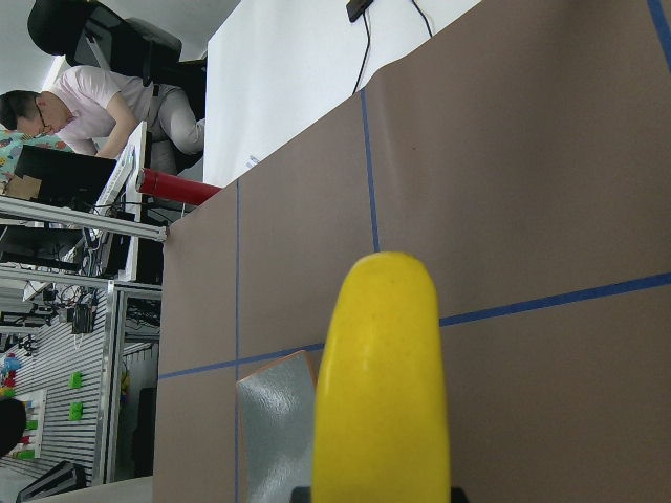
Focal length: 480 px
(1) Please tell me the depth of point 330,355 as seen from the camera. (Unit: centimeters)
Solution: 14.0 centimeters
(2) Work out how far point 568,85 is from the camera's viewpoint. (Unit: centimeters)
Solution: 52.4 centimeters
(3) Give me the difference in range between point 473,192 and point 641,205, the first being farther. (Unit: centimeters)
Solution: 14.5 centimeters
